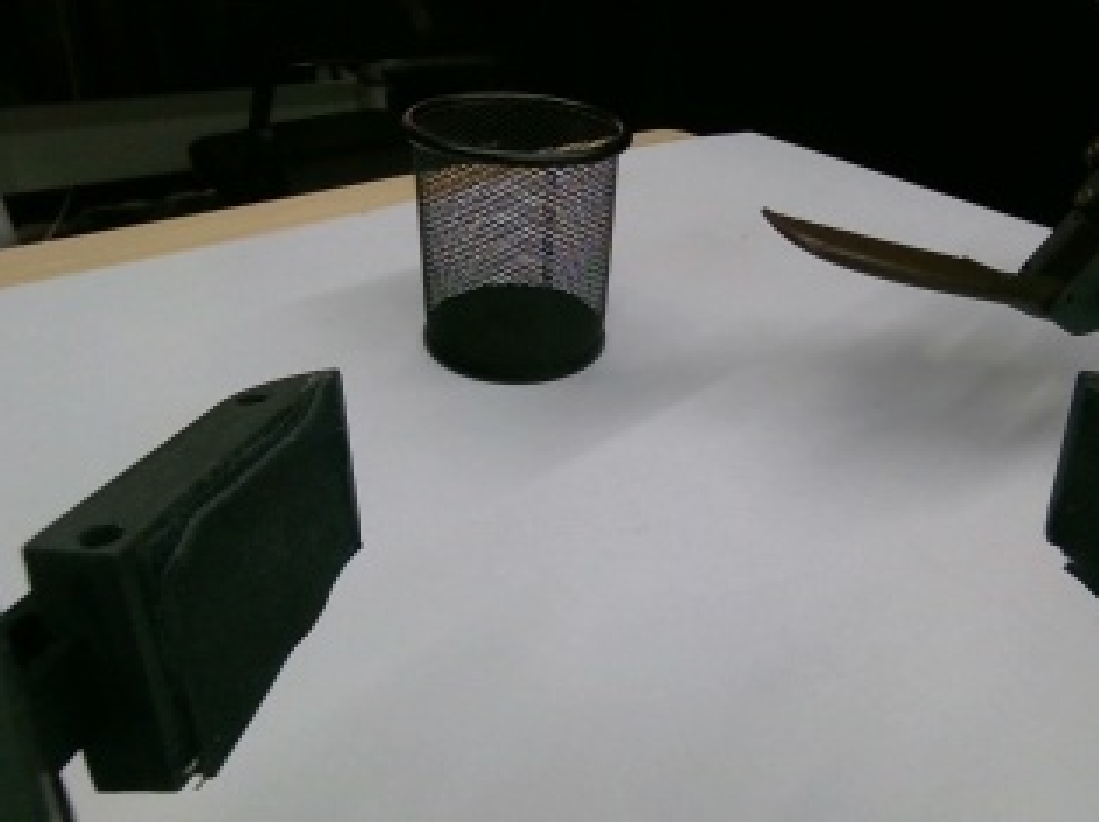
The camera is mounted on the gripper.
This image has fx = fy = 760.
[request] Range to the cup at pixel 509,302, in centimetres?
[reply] Approximately 30.4 cm
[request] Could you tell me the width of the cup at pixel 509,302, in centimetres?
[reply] Approximately 7.5 cm
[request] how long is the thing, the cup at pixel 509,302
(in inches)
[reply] Approximately 5.1 in
